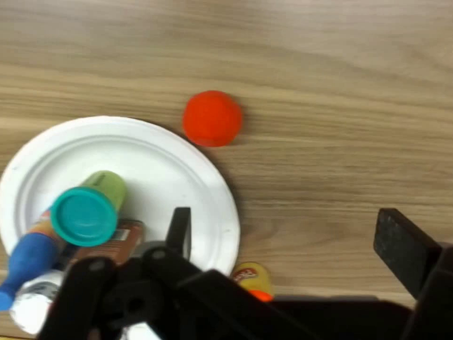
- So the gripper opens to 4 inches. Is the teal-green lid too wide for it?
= no
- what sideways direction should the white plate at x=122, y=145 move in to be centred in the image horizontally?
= right
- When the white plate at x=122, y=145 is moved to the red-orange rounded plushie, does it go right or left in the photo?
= right
